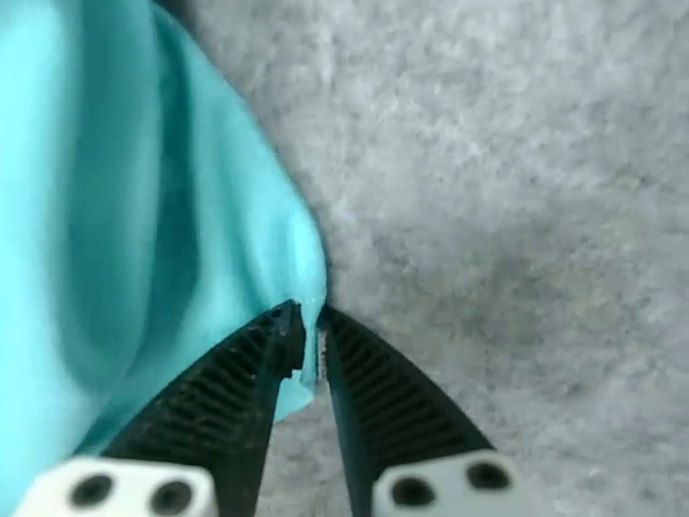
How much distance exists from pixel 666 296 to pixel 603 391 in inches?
1.17

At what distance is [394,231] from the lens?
4.54 inches

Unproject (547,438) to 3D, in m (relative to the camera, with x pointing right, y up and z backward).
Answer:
(0.058, -0.052, -0.136)

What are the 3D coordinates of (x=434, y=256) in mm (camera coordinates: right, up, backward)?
(23, -1, -117)

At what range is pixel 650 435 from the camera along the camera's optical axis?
134 mm

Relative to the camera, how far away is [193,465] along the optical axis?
80 millimetres

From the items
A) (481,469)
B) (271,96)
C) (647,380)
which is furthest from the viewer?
(647,380)

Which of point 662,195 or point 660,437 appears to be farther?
point 660,437

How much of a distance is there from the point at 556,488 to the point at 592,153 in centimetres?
9.8

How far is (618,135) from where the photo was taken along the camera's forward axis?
0.104m

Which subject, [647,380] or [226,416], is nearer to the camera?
[226,416]

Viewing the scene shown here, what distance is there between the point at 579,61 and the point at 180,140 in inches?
3.32

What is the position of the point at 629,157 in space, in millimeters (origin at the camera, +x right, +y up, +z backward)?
(62, 20, -106)

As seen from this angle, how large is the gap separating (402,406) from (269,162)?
59 millimetres

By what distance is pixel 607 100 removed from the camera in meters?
0.101

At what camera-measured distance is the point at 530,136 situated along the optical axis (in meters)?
0.105

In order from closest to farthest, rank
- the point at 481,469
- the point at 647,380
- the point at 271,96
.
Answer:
1. the point at 481,469
2. the point at 271,96
3. the point at 647,380

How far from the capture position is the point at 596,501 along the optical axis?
14.4 cm

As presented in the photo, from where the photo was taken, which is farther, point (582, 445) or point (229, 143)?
point (582, 445)

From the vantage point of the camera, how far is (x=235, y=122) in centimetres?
10.5

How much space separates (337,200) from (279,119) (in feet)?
0.073

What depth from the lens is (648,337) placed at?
12.2cm

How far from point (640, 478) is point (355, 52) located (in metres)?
0.140
